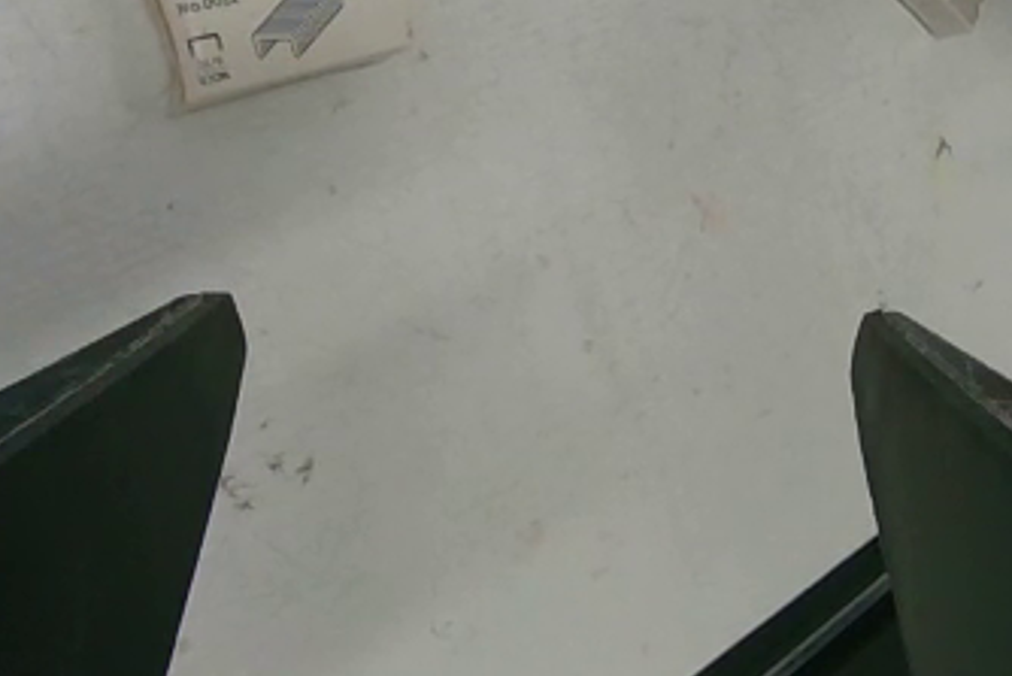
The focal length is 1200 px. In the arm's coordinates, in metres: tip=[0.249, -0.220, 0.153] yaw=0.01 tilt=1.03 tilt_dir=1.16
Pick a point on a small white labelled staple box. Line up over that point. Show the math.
Small white labelled staple box: at (262, 10)
Where the gripper would land: (221, 278)
Error right in the picture ≈ 0.003 m
Error up in the picture ≈ 0.057 m
Picture right, in the arm's axes = (cos(yaw), sin(yaw)) = (cos(0.01), sin(0.01)) = (1.000, 0.010)
Picture up, in the arm's axes = (-sin(yaw), cos(yaw)) = (-0.010, 1.000)
Move = error right * picture right + error up * picture up = 0.003 * (1.000, 0.010) + 0.057 * (-0.010, 1.000) = (0.002, 0.057) m
Target = tip + move = (0.249, -0.220) + (0.002, 0.057) = (0.251, -0.163) m
Length of the move = sqrt(0.002^2 + 0.057^2) = 0.057 m
Lined up already (within 0.02 m)? 0.057 >= 0.02, so no
